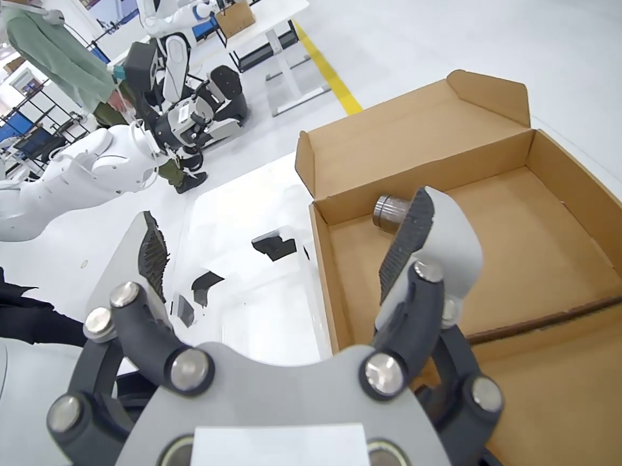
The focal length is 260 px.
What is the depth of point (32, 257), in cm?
226.8
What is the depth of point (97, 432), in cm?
5.4
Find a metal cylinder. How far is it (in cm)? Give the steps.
Pixel: (389, 212)
Edge pixels: (383, 230), (395, 196)
Apparent size = √((395 − 383)² + (230 − 196)²) = 36 px
Physical size ≈ 5.1 cm
Depth = focal length × physical size / apparent size = 260 × 5.1 / 36 = 36.8 cm
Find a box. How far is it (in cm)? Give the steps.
Pixel: (237, 16)
Edge pixels: (220, 27), (250, 9)
Apparent size = √((250 − 220)² + (27 − 9)²) = 35 px
Physical size ≈ 25.1 cm
Depth = focal length × physical size / apparent size = 260 × 25.1 / 35 = 186.5 cm
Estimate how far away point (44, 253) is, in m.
2.197
